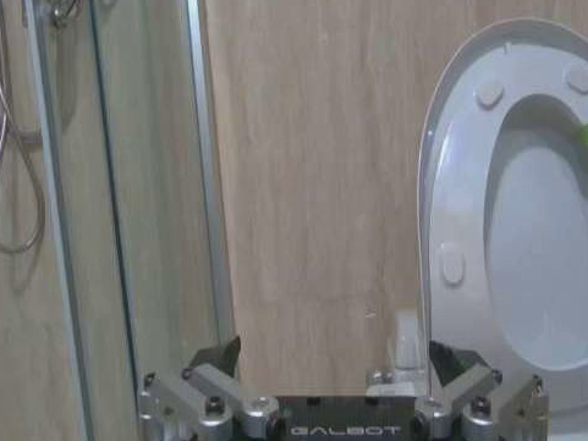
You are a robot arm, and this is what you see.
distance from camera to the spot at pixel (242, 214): 0.929 meters
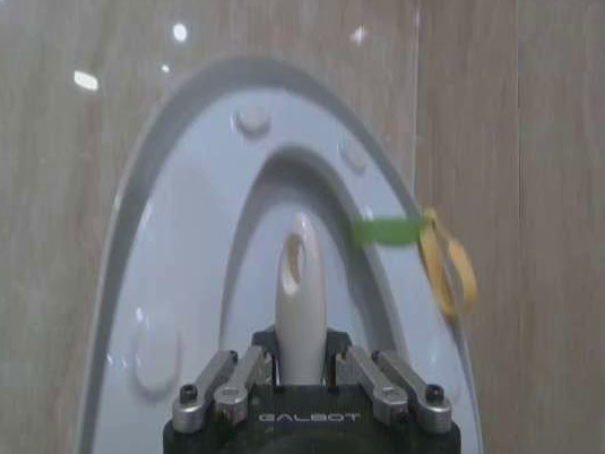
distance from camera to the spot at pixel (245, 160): 0.368 meters
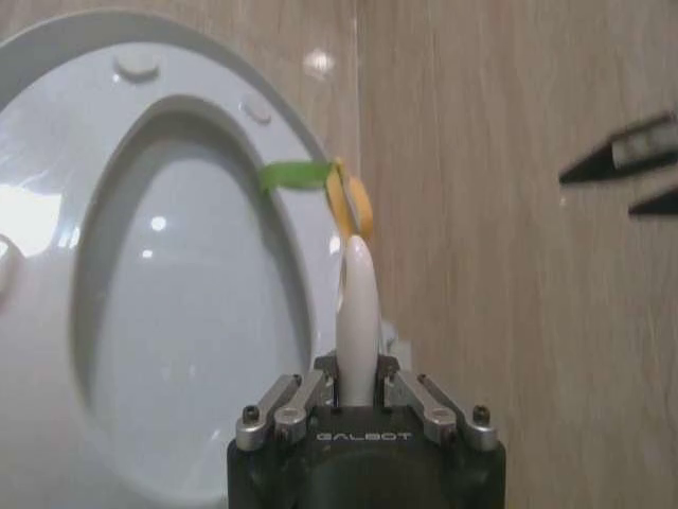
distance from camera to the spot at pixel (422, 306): 0.745 meters
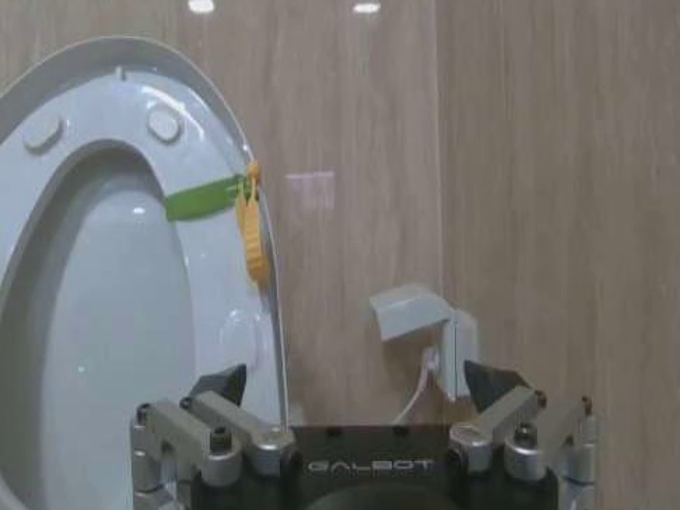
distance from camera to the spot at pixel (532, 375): 0.571 meters
